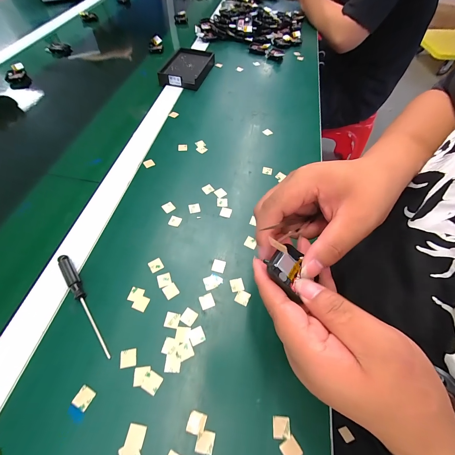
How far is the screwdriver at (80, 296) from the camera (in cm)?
26.6
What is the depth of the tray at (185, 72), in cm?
55.8
